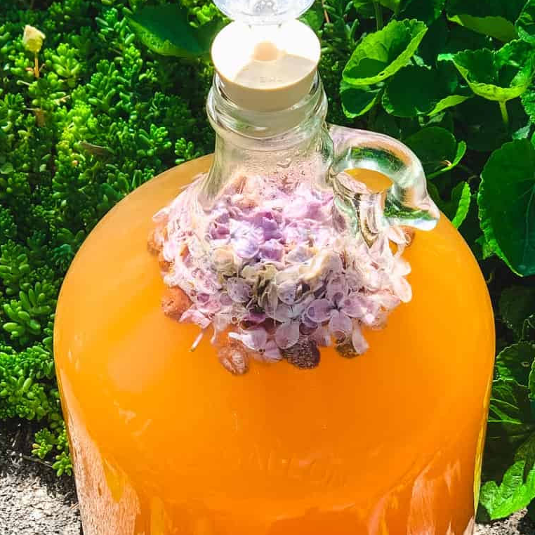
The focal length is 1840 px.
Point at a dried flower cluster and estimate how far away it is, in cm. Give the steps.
Location: (276, 271)
Edge pixels: (149, 241), (408, 298)
Size in pixels = sqrt((408 - 149)^2 + (298 - 241)^2) = 265 px
Actual size ≈ 9.7 cm
Distance = focal length * actual size / size in pixels = 1840 * 9.7 / 265 = 67.4 cm
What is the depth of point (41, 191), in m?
0.96
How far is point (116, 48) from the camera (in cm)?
99.8
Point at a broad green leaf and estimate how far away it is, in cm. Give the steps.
Location: (531, 205)
Edge pixels: (520, 274), (531, 144)
Size in pixels = sqrt((531 - 520)^2 + (274 - 144)^2) = 130 px
Actual size ≈ 5.6 cm
Distance = focal length * actual size / size in pixels = 1840 * 5.6 / 130 = 79.3 cm
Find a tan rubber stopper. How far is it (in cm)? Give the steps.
Location: (266, 64)
Edge pixels: (213, 66), (318, 62)
Size in pixels = sqrt((318 - 213)^2 + (66 - 62)^2) = 105 px
Actual size ≈ 3.5 cm
Distance = focal length * actual size / size in pixels = 1840 * 3.5 / 105 = 61.3 cm
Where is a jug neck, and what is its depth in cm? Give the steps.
Location: (268, 140)
Edge pixels: (215, 144), (331, 138)
Size in pixels = sqrt((331 - 215)^2 + (144 - 138)^2) = 116 px
Actual size ≈ 4.0 cm
Distance = focal length * actual size / size in pixels = 1840 * 4.0 / 116 = 63.4 cm
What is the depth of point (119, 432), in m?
0.70
